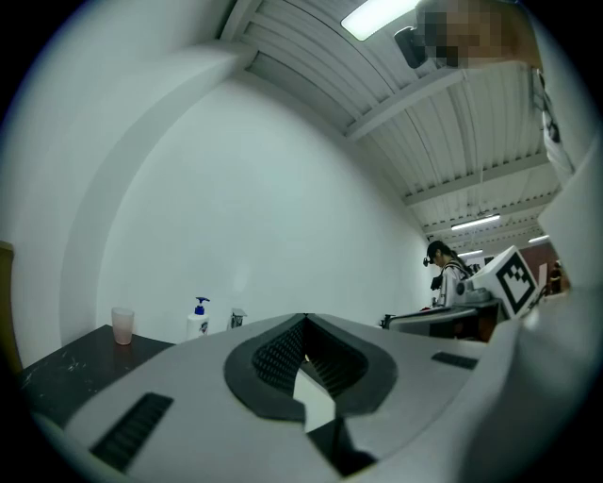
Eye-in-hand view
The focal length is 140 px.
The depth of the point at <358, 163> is 1.42 meters.
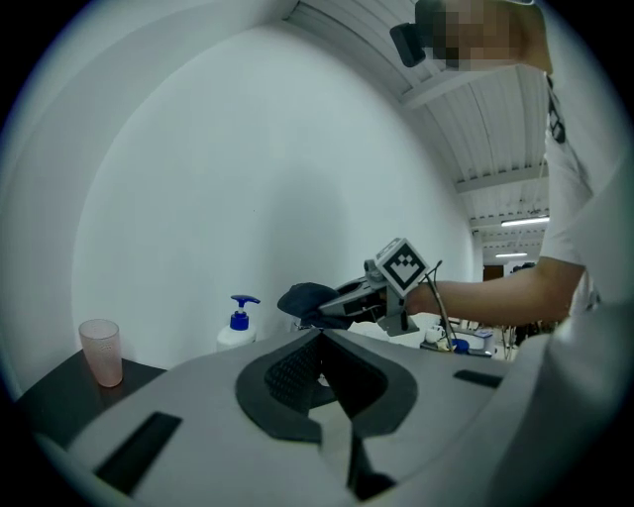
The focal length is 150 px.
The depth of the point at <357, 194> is 0.49 meters.
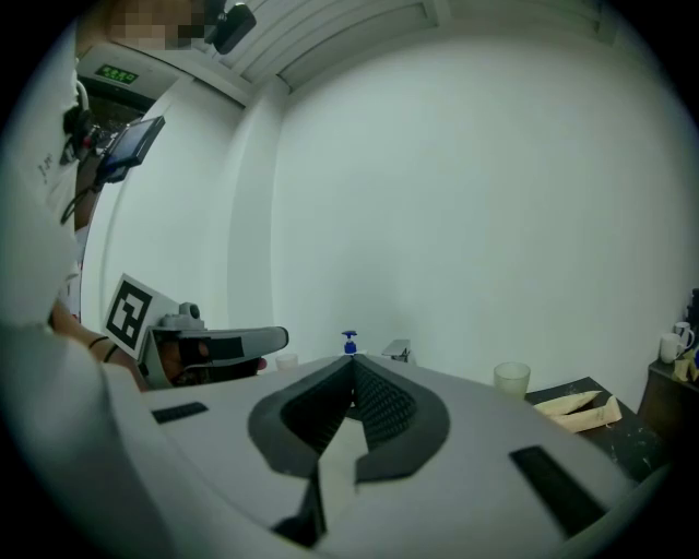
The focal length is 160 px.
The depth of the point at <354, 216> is 0.52 meters.
